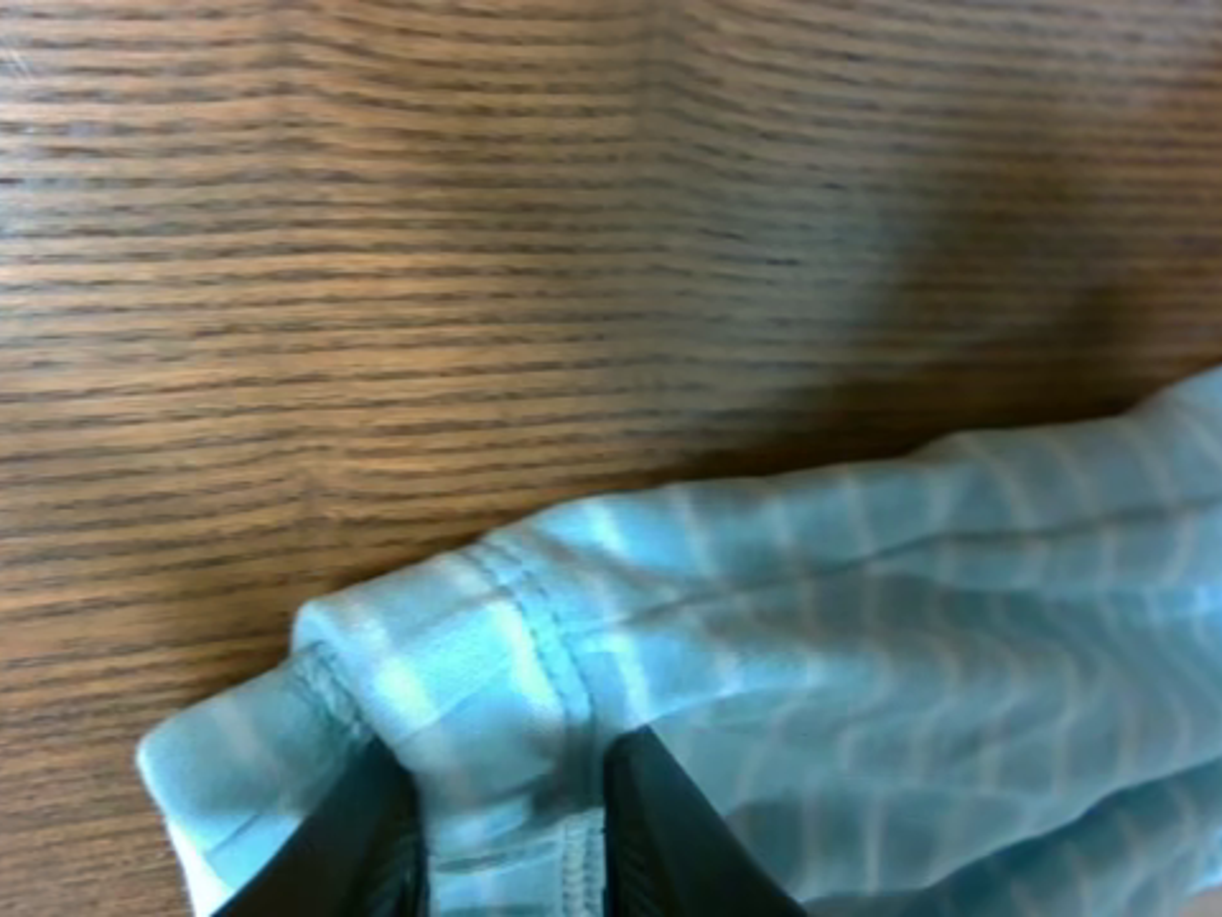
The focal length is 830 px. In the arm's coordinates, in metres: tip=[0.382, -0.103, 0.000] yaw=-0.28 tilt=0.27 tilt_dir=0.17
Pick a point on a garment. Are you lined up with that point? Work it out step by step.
Garment: pixel (971, 650)
Spot straight below the gripper: (516, 753)
Gap right in the image ~ 0.064 m
Gap up in the image ~ 0.002 m
Image right, in the arm's axes = (cos(yaw), sin(yaw)) = (cos(-0.28), sin(-0.28)) = (0.961, -0.276)
Image up, in the arm's axes = (-sin(yaw), cos(yaw)) = (0.276, 0.961)
Move = gap right * image right + gap up * image up = 0.064 * (0.961, -0.276) + 0.002 * (0.276, 0.961) = (0.062, -0.016) m
Target = tip + move = (0.382, -0.103) + (0.062, -0.016) = (0.444, -0.119) m
Length of the move = sqrt(0.062**2 + (-0.016)**2) = 0.064 m
Lined up (within 0.02 m)? 0.064 >= 0.02, so no
